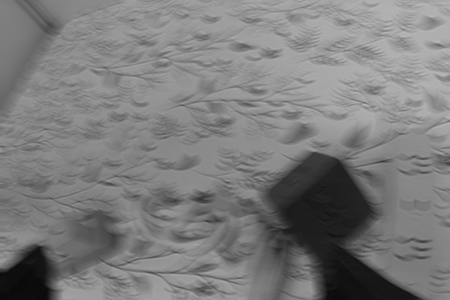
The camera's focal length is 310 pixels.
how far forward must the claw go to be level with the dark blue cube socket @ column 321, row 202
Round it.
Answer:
0.08 m.
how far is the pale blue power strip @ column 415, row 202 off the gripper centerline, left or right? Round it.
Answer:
0.18 m to the right.
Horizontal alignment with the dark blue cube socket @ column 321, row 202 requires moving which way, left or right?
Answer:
Right.
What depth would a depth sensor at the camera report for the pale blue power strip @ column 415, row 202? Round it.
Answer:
0.19 m.
